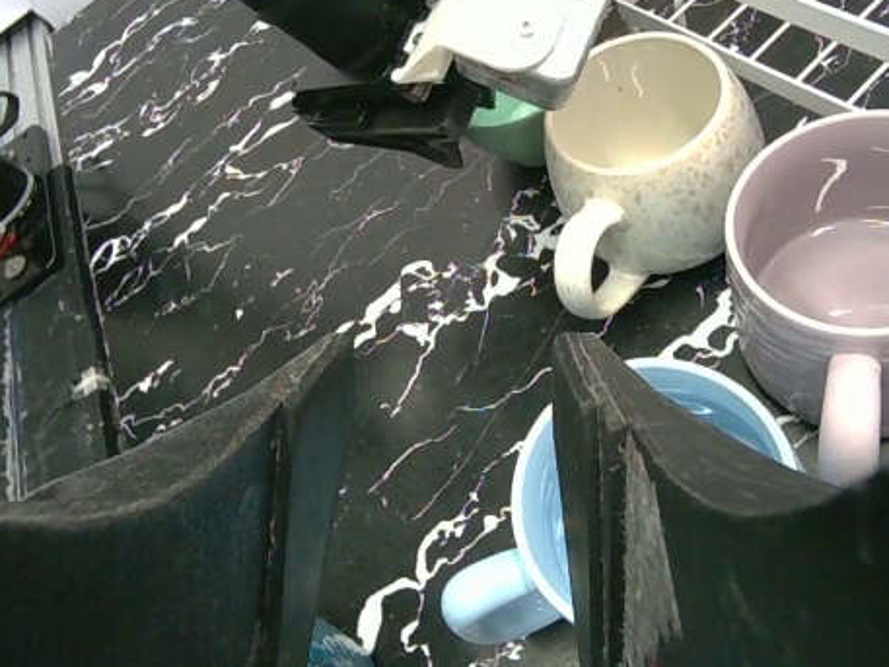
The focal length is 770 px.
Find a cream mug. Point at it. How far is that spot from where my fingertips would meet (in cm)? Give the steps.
Where the fingertips would meet: pixel (453, 346), depth ≈ 14.9 cm
Cream mug: pixel (656, 135), depth ≈ 35.3 cm
Ahead = object depth - fingertip depth = 35.3 - 14.9 = 20.4 cm
Right of the fingertips ≈ 8.2 cm
Down from the fingertips ≈ -7.4 cm
Total distance = √(ahead² + right² + down²) = √(20.4² + 8.2² + (-7.4)²) = 23.2 cm
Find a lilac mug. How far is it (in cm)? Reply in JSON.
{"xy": [872, 228], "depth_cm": 32.9}
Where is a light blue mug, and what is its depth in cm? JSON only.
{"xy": [508, 594], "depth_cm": 24.9}
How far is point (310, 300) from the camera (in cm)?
45.4
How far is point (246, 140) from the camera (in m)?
0.560
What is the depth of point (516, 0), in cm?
25.0
